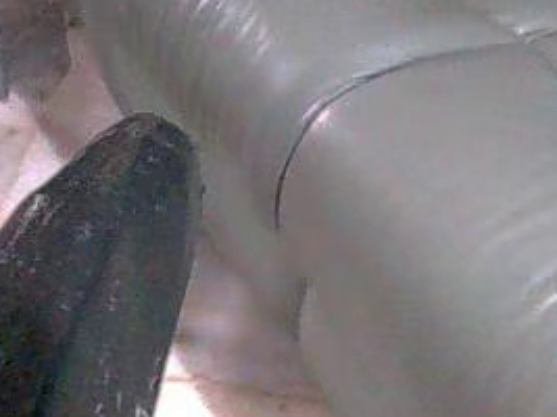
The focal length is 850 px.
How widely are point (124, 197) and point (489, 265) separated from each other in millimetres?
486

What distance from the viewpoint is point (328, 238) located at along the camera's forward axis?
2.113ft

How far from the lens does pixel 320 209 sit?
2.110 ft

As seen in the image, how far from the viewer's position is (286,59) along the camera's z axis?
26.02 inches

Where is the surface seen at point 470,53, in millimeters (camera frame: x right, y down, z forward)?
(160, -128, 680)

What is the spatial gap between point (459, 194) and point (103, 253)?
515mm

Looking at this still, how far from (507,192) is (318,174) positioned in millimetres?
145

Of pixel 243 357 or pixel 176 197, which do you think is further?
pixel 243 357

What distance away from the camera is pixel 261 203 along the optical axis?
0.730m

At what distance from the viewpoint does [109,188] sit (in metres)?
0.081

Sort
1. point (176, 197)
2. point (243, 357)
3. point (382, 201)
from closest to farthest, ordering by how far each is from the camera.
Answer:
point (176, 197)
point (382, 201)
point (243, 357)

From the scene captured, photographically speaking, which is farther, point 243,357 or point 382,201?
point 243,357

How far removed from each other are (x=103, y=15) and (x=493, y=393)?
1.889ft

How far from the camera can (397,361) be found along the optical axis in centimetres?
61.4

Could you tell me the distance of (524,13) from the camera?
75.5cm

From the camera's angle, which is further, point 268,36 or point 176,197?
point 268,36

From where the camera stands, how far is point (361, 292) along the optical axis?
62.6cm

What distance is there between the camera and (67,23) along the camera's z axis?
4.226ft

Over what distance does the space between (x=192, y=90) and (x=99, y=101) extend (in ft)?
1.519

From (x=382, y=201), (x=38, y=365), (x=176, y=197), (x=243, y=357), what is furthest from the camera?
(x=243, y=357)

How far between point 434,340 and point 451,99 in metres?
0.184

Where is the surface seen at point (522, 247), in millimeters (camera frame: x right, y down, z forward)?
(159, 26, 541)

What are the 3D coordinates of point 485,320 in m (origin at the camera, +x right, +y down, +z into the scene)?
(0.132, 0.071, 0.535)
